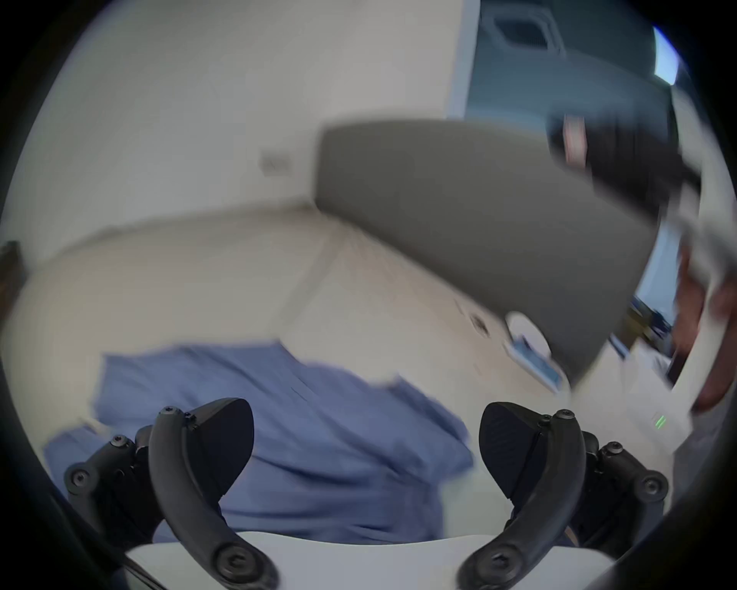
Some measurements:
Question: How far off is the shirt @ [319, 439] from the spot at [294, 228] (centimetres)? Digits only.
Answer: 82.8

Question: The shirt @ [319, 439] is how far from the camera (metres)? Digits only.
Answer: 0.231

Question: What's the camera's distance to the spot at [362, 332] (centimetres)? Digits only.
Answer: 42.9

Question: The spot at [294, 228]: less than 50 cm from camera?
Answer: No.

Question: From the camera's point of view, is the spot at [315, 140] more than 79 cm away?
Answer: Yes.

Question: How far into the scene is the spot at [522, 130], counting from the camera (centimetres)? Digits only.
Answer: 35.0

